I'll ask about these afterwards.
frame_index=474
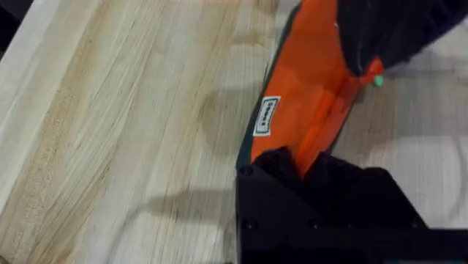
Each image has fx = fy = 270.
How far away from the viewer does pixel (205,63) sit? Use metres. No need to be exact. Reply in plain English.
About 0.30 metres from the camera.
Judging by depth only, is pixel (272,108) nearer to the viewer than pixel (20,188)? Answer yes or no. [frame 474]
yes
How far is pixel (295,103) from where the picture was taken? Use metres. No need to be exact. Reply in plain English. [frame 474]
The depth is 0.20 metres.
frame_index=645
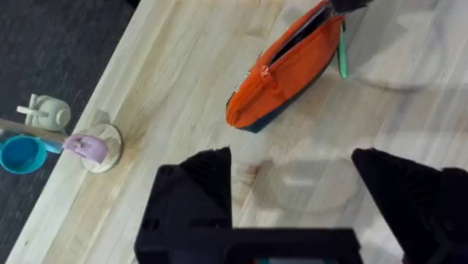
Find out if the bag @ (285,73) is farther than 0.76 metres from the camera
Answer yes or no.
no
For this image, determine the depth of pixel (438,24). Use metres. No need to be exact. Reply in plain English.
Roughly 0.40 metres from the viewpoint.
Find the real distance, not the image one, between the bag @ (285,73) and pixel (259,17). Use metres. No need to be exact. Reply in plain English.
That's roughly 0.18 metres.
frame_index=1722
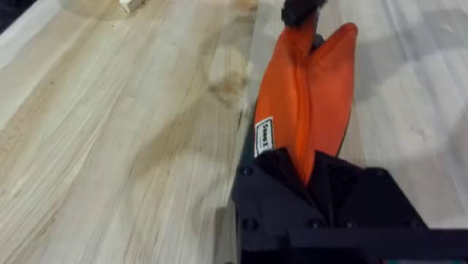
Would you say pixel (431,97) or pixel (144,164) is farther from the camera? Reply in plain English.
That's pixel (431,97).
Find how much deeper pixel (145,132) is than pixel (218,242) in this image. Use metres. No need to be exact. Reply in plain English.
By about 0.05 metres.
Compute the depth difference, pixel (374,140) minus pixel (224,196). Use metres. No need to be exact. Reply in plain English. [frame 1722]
The gap is 0.05 metres.
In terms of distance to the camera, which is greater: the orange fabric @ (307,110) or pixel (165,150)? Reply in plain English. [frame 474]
Pixel (165,150), by depth.
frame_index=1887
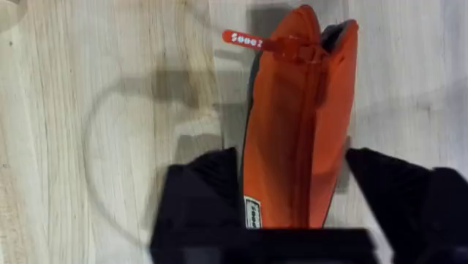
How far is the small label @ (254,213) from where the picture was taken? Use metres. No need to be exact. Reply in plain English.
I'd say 0.21 metres.
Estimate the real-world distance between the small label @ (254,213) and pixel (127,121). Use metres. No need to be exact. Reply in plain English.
Looks like 0.15 metres.
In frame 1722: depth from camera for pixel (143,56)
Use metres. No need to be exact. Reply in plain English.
Around 0.34 metres.
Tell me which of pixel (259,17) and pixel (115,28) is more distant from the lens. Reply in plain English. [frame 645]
Pixel (115,28), it's more distant.
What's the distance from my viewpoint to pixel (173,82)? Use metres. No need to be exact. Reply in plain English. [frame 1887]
The depth is 0.26 metres.
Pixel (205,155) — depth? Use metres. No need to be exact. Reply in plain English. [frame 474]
Maybe 0.27 metres.
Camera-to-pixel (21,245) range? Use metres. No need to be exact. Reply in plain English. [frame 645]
0.56 metres.
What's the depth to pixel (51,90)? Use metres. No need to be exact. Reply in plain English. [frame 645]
Depth: 1.88 metres.
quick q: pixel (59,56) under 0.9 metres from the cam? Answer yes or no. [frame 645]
no
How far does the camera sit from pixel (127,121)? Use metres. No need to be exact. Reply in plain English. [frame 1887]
0.26 metres or so.
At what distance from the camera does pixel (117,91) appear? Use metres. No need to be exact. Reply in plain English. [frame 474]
The camera is 0.30 metres from pixel (117,91).
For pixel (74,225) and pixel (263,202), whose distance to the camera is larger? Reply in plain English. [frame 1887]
pixel (74,225)
